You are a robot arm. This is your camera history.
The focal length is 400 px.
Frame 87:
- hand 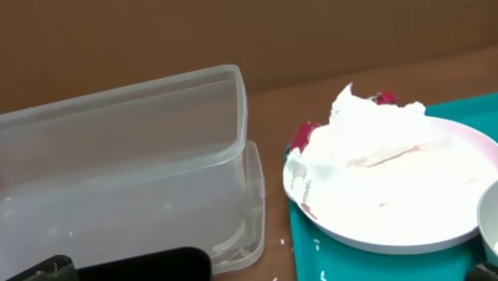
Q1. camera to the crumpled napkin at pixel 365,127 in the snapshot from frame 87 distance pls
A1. 37.5 centimeters

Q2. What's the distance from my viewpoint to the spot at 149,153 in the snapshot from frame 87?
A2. 48.2 centimeters

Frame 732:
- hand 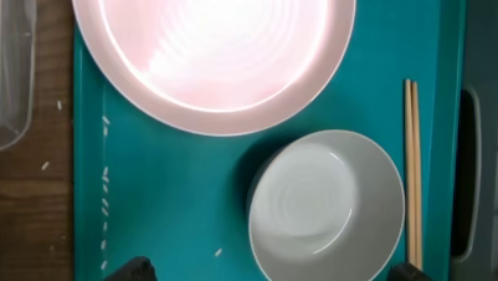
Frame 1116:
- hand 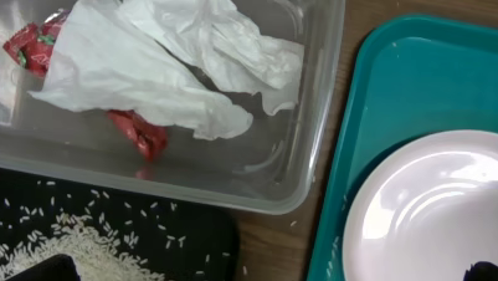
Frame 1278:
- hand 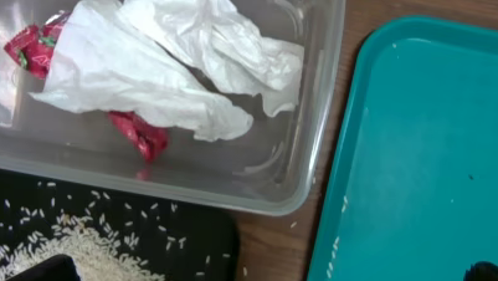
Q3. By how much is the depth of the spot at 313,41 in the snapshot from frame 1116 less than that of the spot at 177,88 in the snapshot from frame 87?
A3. 10.1 centimeters

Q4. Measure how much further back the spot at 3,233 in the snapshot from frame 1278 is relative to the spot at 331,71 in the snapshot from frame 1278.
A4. 11.7 centimeters

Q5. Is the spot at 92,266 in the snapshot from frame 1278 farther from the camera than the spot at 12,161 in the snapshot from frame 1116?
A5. yes

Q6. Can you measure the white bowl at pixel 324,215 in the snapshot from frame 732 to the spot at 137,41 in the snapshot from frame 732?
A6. 19.0 centimeters

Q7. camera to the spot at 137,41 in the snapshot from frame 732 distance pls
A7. 26.5 centimeters

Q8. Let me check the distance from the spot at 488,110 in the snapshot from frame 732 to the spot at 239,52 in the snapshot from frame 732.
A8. 20.8 centimeters

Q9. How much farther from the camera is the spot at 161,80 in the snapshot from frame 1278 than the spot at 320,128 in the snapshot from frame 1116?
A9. 7.8 centimeters

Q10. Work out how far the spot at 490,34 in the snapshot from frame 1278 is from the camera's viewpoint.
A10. 30.9 centimeters

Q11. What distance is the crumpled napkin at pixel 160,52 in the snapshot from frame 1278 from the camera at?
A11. 31.3 centimeters

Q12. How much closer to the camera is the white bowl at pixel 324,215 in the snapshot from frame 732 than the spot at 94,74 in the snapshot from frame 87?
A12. 30.5 centimeters

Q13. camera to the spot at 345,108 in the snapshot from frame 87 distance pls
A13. 39.2 centimeters

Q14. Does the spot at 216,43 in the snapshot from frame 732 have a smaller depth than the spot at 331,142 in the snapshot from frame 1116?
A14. yes

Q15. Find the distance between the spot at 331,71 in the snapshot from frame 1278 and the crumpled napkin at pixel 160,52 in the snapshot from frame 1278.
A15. 14.3 centimeters

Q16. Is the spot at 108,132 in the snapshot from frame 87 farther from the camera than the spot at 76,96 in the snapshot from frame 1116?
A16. yes

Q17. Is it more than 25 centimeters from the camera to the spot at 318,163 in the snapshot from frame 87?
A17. yes

